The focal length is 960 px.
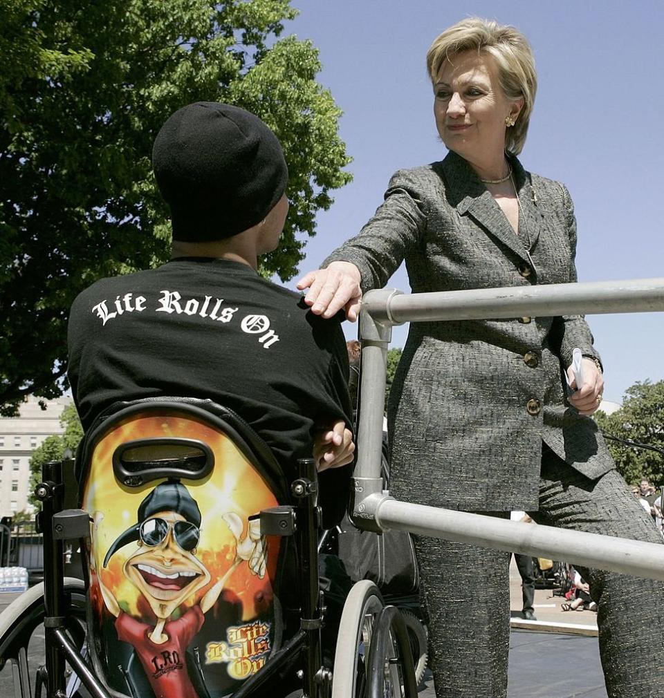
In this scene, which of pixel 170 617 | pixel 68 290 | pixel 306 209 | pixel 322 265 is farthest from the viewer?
pixel 306 209

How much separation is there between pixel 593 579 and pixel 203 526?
3.00 feet

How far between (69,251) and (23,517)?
3807 centimetres

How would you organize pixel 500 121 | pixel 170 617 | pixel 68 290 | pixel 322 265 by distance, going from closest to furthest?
pixel 170 617
pixel 322 265
pixel 500 121
pixel 68 290

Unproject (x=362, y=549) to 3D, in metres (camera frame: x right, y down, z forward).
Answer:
(0.12, 0.79, 3.78)

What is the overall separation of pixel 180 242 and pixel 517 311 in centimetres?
70

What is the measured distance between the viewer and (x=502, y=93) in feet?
7.72

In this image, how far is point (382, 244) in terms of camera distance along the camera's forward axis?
6.91ft

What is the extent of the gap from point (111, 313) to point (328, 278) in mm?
423

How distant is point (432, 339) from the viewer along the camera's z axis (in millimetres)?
2201

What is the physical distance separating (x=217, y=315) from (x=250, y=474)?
0.31 metres

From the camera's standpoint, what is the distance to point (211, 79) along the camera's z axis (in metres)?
16.0

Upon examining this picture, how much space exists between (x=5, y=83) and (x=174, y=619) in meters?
11.5

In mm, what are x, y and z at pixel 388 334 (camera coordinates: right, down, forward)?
(117, -31, 1996)

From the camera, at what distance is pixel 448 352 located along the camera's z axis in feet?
7.14

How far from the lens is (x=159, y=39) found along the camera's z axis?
15.9 meters

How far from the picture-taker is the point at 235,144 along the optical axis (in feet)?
6.27

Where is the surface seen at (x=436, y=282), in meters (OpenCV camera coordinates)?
(0.25, -0.16, 2.27)

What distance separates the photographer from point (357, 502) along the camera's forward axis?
1978 mm

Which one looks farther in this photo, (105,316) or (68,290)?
(68,290)

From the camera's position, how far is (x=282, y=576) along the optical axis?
1763 millimetres

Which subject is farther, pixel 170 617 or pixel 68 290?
pixel 68 290

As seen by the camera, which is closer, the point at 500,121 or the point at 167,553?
the point at 167,553
